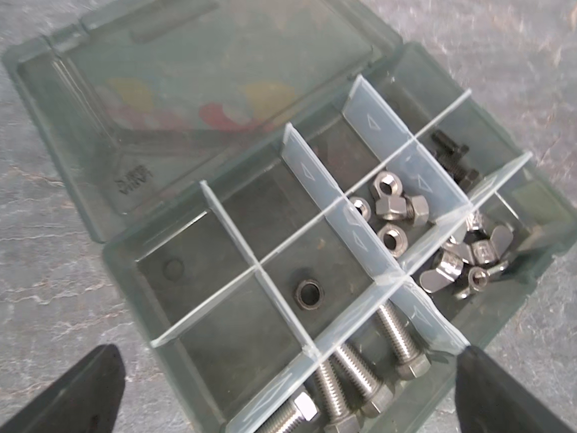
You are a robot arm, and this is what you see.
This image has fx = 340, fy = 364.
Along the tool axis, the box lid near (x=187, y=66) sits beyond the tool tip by 267 mm.
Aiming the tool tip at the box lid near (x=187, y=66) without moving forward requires 89 mm to the left and 31 mm up.
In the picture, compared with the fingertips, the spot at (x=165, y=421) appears lower.
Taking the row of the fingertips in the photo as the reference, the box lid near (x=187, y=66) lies above it.
